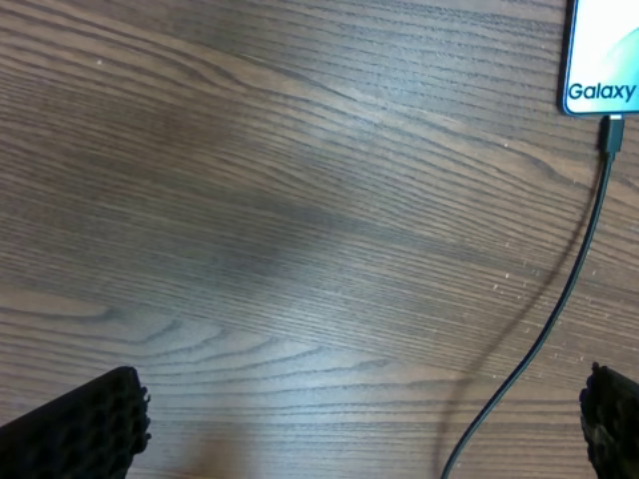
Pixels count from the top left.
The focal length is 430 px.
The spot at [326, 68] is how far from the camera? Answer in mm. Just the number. 240
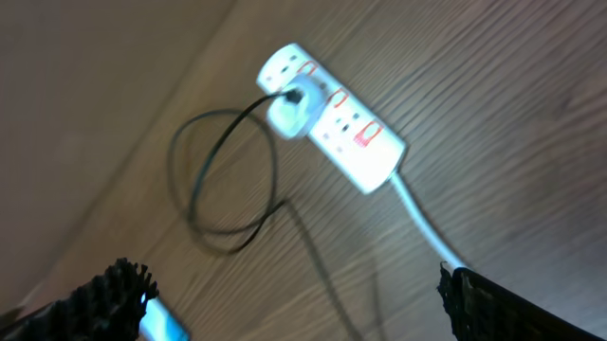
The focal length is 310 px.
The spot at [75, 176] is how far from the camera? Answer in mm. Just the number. 529
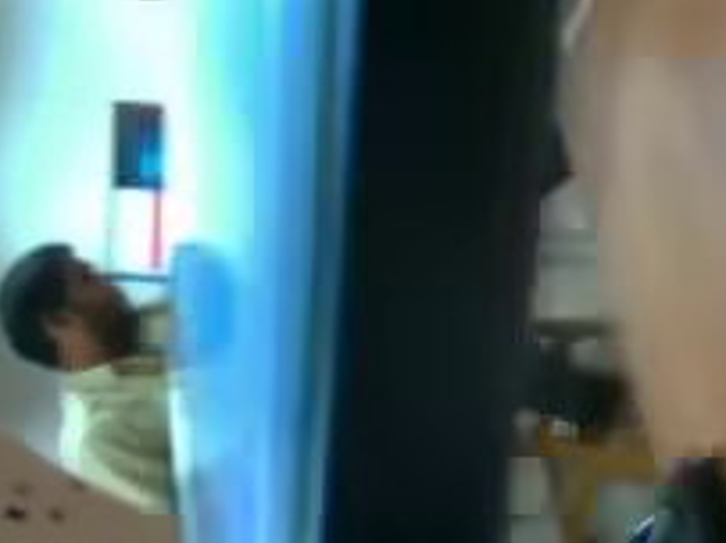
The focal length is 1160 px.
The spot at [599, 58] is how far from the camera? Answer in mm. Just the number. 794
